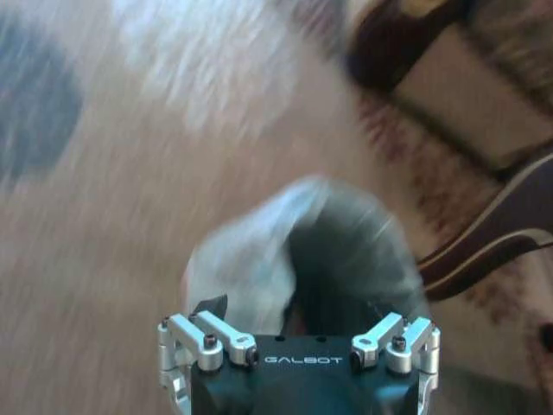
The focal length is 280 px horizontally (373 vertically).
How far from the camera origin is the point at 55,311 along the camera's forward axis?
0.42m

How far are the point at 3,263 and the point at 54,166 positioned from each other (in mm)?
141

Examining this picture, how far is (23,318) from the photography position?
1.330ft

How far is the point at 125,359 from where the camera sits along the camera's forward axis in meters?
0.44

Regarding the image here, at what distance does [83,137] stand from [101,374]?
322 mm

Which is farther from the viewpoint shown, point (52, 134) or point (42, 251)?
point (52, 134)

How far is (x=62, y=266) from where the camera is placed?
1.455 feet

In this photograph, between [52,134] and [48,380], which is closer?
[48,380]

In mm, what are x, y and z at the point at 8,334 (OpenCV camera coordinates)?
(-382, 132, 394)

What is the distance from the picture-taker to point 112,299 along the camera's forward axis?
45.6cm

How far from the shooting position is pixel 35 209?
1.496 ft

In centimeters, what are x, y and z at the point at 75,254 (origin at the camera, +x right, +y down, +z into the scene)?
(-33.4, 5.6, 45.6)

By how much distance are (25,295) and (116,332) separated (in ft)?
0.43

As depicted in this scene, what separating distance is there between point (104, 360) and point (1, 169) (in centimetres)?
28.1

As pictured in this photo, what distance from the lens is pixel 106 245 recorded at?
0.48 m

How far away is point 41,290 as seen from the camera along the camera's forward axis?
42.3cm

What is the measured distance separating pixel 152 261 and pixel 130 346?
0.11 metres

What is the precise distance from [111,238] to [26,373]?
176mm

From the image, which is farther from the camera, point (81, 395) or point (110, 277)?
point (110, 277)

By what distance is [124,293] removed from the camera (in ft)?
1.53

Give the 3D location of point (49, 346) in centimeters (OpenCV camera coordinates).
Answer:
(-33.6, 15.0, 40.7)
